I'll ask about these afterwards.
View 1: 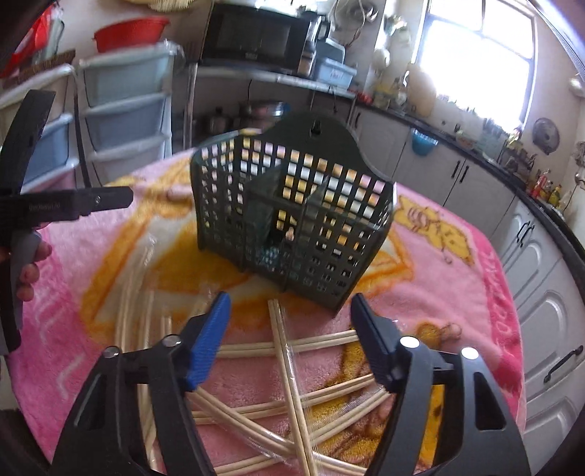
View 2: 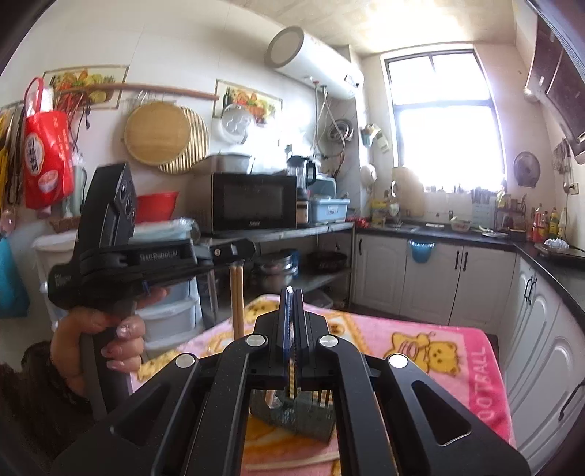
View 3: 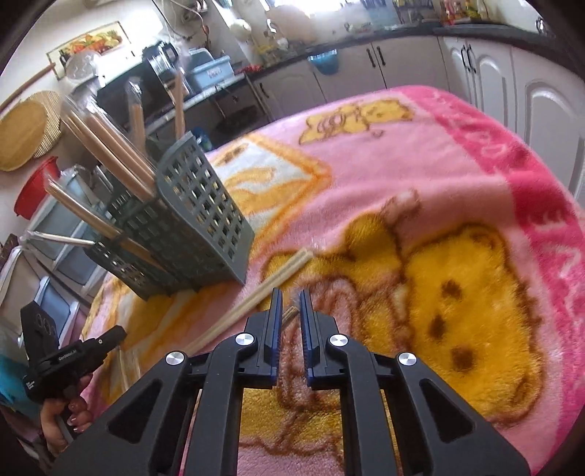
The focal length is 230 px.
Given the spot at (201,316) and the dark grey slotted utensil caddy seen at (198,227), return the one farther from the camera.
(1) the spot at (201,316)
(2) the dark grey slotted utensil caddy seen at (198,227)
(1)
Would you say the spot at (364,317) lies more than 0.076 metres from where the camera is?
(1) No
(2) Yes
(2)
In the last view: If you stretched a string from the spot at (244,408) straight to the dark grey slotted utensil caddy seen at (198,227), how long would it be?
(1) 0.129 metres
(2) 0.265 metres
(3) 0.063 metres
(1)
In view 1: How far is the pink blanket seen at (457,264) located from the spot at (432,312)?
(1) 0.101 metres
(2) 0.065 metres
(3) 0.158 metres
(3)
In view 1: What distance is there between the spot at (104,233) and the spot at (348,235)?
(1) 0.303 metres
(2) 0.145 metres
(1)
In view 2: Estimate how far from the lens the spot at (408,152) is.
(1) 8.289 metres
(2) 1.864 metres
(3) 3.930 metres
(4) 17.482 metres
(2)
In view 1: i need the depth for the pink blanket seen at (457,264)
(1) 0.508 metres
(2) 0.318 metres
(2)
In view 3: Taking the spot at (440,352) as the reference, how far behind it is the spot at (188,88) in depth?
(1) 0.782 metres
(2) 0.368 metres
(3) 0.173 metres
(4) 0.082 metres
(1)
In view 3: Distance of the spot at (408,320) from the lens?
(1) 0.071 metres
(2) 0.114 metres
(2)
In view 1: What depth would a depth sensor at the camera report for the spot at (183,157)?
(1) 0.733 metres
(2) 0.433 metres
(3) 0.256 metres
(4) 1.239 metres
(2)
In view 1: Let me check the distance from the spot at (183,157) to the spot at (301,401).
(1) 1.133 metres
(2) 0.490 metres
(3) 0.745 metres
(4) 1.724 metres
(2)
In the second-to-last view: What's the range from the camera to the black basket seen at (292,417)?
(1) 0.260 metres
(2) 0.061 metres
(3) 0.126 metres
(1)
